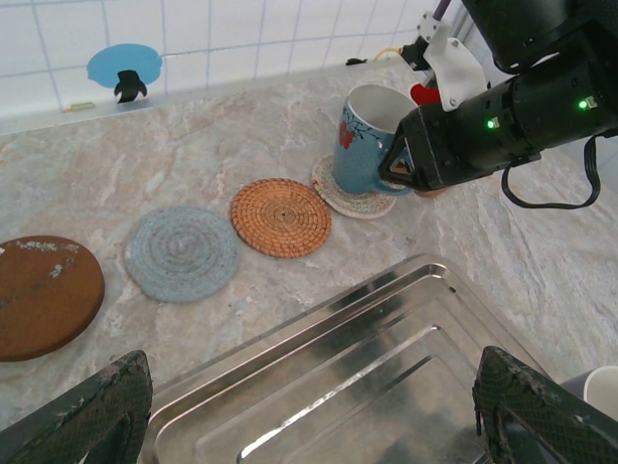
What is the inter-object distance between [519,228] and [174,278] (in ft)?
1.366

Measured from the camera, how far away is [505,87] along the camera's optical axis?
0.267 meters

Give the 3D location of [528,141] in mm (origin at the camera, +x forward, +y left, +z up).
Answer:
(262, -147, 60)

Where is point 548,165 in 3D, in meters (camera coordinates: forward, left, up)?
(0.603, -0.368, 0.102)

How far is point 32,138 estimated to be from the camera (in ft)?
1.399

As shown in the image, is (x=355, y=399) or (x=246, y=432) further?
(x=355, y=399)

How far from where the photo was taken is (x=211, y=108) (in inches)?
20.47

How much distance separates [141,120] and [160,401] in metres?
0.337

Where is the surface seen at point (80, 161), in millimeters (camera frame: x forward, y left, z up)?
(419, 245, 75)

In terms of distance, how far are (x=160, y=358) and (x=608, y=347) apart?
0.445 m

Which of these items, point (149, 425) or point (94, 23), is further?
point (94, 23)

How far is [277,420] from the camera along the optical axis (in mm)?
302

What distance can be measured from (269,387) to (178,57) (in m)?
0.434

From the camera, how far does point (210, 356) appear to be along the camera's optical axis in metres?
0.322

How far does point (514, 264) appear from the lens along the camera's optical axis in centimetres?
45.8

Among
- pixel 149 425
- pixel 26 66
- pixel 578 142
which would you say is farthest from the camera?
pixel 578 142

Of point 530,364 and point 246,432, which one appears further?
point 530,364

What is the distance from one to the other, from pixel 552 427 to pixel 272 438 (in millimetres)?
267

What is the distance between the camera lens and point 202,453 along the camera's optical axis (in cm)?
27.8

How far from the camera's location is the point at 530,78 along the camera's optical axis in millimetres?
247

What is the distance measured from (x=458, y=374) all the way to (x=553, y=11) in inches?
11.31

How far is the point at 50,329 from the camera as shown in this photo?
29.8 centimetres

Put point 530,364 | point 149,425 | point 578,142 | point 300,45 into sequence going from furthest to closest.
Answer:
point 578,142 → point 300,45 → point 530,364 → point 149,425
